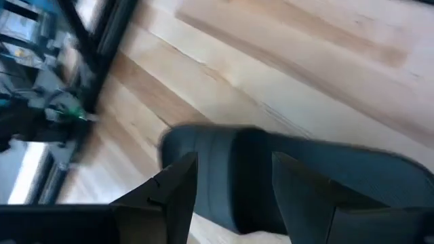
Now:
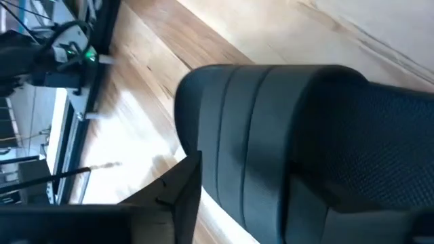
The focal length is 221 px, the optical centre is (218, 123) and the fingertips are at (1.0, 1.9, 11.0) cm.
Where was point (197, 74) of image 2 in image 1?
[177, 130]
